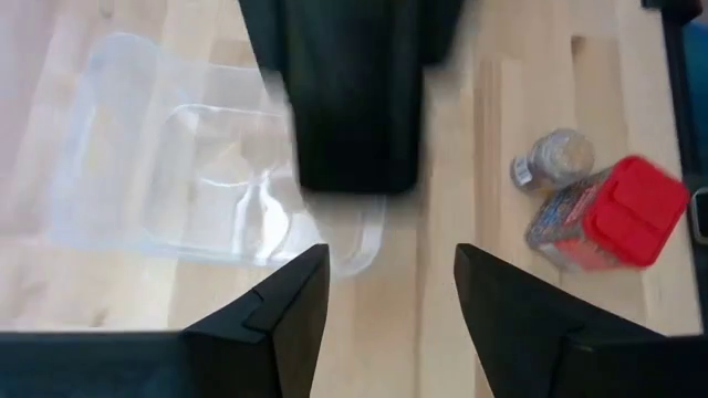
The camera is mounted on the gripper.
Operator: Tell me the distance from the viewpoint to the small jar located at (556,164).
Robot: Somewhere near 25.2 centimetres.
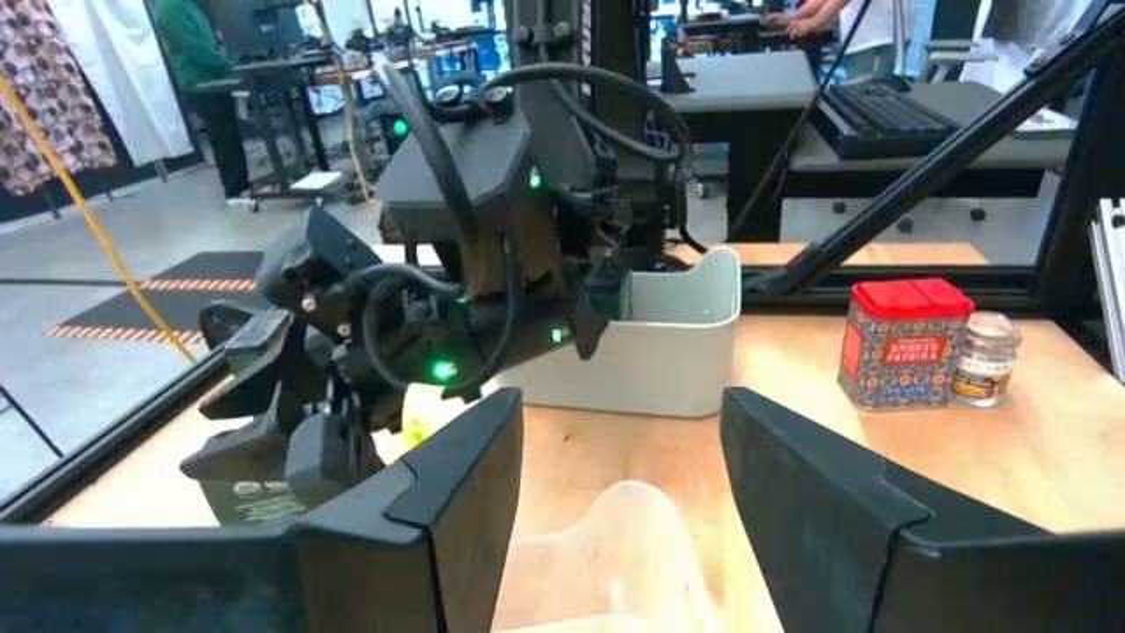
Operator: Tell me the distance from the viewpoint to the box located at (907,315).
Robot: Somewhere near 36.8 centimetres.
